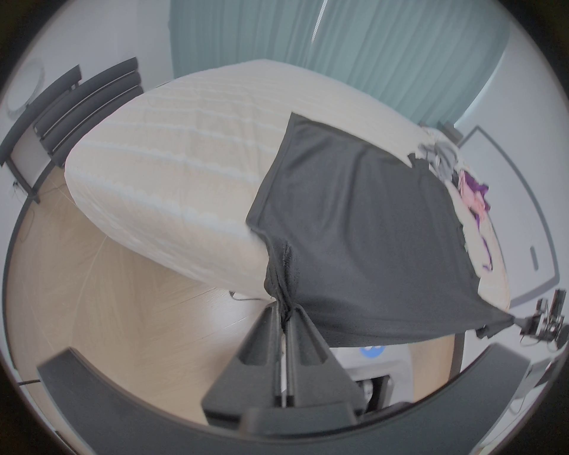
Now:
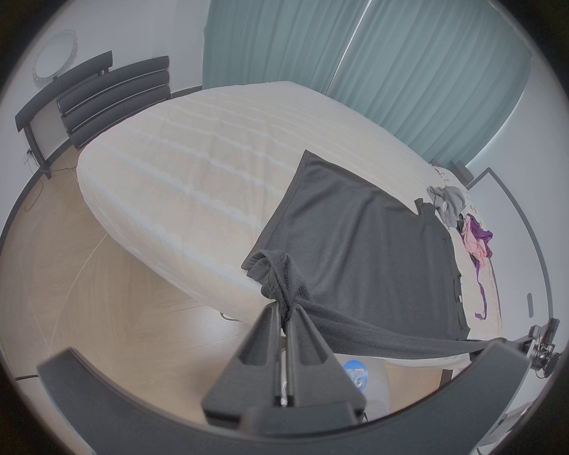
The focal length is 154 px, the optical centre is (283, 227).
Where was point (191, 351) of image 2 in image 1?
[208, 338]
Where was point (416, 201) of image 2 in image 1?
[409, 155]
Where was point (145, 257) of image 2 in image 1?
[145, 240]
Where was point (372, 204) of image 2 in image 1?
[366, 156]
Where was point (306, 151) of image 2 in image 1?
[292, 113]
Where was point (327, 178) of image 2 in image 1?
[317, 134]
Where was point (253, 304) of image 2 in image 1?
[261, 260]
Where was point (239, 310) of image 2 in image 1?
[248, 272]
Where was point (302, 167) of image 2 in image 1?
[291, 127]
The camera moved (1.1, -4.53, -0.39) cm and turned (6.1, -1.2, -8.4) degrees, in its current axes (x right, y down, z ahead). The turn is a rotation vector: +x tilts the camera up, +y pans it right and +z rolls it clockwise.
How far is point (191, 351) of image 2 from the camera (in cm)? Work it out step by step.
Match in image 1: (208, 338)
Lens distortion: too large to triangulate
Estimated depth ≈ 39.1 cm
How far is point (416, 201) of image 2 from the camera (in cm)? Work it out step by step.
Match in image 1: (409, 155)
Lens distortion: too large to triangulate
Estimated depth ≈ 41.3 cm
